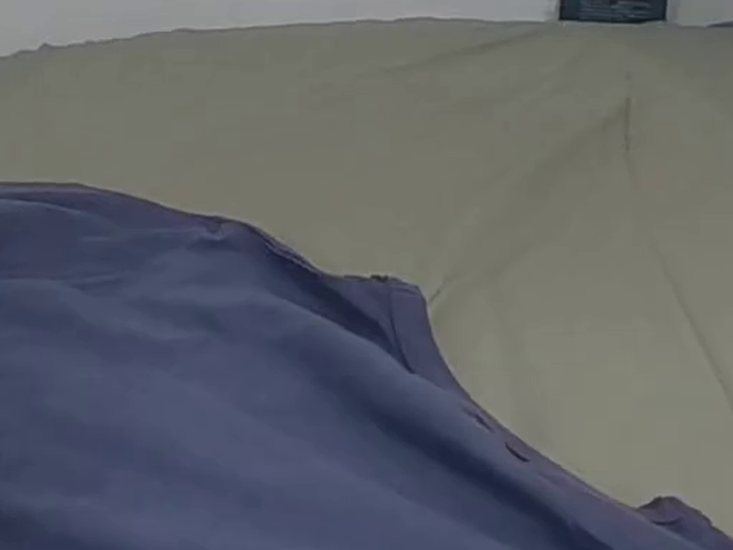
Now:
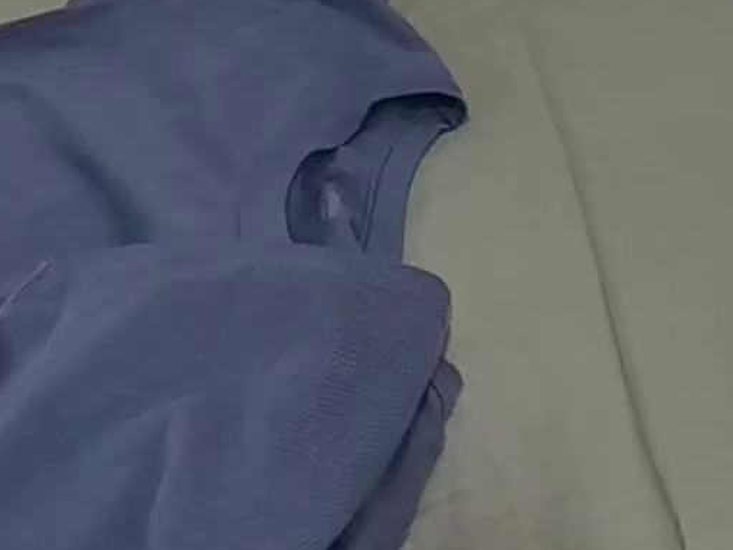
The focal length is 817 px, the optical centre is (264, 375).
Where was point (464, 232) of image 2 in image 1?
[661, 471]
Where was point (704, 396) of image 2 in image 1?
out of view
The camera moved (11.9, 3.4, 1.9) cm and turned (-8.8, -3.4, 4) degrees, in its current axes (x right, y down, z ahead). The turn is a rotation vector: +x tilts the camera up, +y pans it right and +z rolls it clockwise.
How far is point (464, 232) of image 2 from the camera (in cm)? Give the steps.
Same point in image 1: (661, 471)
Lens distortion: too large to triangulate
Estimated depth ≈ 30.7 cm
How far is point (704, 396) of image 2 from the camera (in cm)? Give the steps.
Same point in image 1: out of view, so can't triangulate
Estimated depth ≈ 23.4 cm
